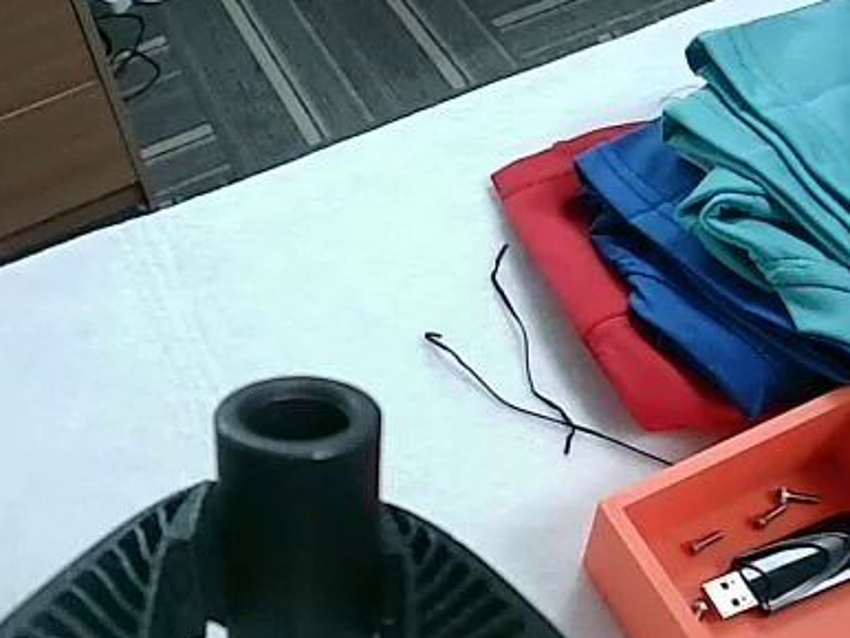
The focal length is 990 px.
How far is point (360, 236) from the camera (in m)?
0.421
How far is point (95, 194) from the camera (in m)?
1.321
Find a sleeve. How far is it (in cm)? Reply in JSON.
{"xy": [298, 513], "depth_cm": 12.0}
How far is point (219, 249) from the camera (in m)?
0.427
